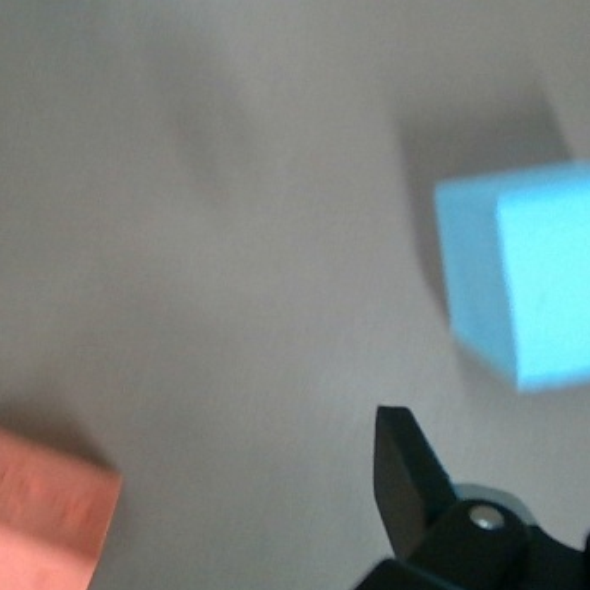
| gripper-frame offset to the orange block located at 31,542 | 0.052 m left, 0.055 m down, 0.047 m forward. |
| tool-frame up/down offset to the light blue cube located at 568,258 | 0.039 m up. |
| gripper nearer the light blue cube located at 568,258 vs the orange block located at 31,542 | The orange block. |
